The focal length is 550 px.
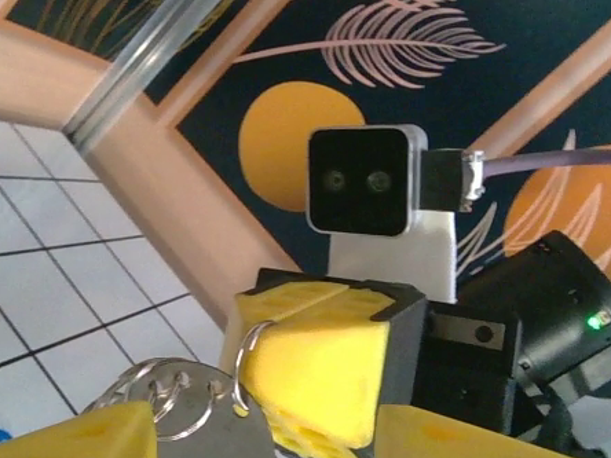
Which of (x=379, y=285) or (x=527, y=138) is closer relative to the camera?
(x=379, y=285)

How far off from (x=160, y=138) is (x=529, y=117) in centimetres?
49.9

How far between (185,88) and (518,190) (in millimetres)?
472

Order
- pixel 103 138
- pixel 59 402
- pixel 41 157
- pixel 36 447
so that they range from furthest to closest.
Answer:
pixel 103 138
pixel 41 157
pixel 59 402
pixel 36 447

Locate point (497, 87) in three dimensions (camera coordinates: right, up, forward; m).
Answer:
(0.233, 0.173, 0.685)

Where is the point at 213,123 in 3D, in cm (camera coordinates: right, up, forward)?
(-13.2, 15.2, 77.6)

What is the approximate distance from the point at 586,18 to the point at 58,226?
648 millimetres

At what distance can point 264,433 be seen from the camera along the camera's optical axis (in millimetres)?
136

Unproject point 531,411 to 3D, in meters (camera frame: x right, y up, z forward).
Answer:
(0.108, -0.088, 0.269)

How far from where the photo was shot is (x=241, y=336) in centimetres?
14.4

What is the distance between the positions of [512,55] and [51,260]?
1.898 ft

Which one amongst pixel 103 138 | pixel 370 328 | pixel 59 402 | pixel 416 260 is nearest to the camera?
pixel 370 328

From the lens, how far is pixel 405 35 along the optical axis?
70.7 centimetres

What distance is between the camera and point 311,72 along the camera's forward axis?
2.422ft

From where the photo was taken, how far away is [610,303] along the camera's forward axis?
0.250 meters

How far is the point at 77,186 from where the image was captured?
669mm

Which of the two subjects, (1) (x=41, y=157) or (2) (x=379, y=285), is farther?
(1) (x=41, y=157)

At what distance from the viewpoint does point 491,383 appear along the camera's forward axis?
18.9 cm

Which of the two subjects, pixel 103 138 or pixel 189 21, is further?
pixel 103 138

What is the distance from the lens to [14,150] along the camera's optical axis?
609 mm

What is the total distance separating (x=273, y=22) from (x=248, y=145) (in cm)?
17.0

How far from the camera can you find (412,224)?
0.686 ft

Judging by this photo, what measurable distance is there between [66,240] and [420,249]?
0.459 m
